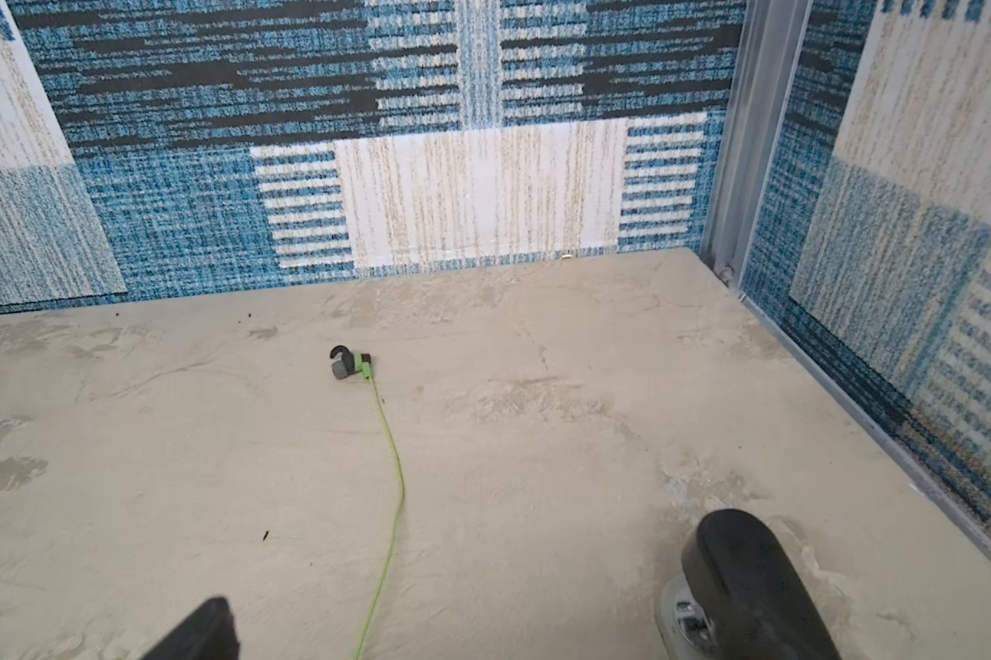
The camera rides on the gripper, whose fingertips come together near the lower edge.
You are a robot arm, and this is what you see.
Query: Could you tell me how far to the left or right the earbud at (344, 364) is from the fingers (cm)? A rough figure will do. Don't use digits.
Result: left by nine centimetres
Query: How far must the jaws travel forward to reach the level of the earbud at (344, 364) (cm)? A rough figure will do. Don't use digits.
Result: twenty-five centimetres
